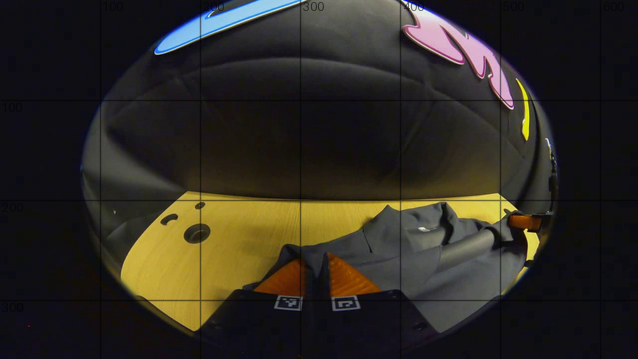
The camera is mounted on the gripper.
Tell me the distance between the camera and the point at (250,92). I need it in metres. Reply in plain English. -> The depth is 0.147 m.
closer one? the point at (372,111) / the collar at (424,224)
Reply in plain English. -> The point at (372,111) is closest.
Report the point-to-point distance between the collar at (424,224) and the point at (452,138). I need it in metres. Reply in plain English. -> Somewhere around 0.177 m.
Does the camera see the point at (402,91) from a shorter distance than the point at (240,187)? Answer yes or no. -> yes
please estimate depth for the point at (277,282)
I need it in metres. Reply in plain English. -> Its depth is about 0.084 m.
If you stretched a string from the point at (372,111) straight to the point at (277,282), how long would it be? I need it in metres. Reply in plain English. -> My estimate is 0.214 m.
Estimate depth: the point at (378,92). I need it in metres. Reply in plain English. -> I'd say 0.150 m.
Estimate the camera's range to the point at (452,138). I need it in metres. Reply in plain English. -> It's 0.185 m away.
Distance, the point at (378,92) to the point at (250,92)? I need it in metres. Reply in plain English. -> The distance is about 0.150 m.
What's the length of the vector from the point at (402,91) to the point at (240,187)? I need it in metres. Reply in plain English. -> Approximately 0.306 m.
